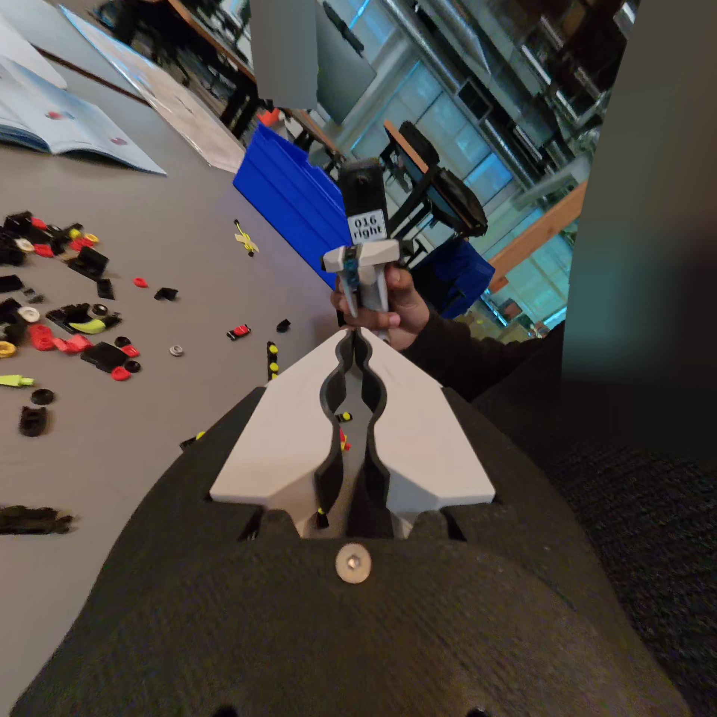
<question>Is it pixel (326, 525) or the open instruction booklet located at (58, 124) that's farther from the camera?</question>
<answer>The open instruction booklet located at (58, 124)</answer>
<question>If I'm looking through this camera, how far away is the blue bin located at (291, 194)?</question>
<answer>Around 48.9 centimeters</answer>
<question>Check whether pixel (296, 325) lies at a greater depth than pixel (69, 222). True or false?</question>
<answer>True</answer>
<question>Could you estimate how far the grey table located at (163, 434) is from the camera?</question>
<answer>Around 17.9 centimeters</answer>
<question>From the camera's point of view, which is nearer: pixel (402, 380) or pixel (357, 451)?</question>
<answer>Pixel (402, 380)</answer>
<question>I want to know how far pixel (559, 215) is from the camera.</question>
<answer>Around 246.9 centimeters</answer>
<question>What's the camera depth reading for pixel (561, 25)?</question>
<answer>Around 320.7 centimeters</answer>
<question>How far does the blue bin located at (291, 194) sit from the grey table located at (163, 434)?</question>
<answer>Around 43.9 centimeters</answer>
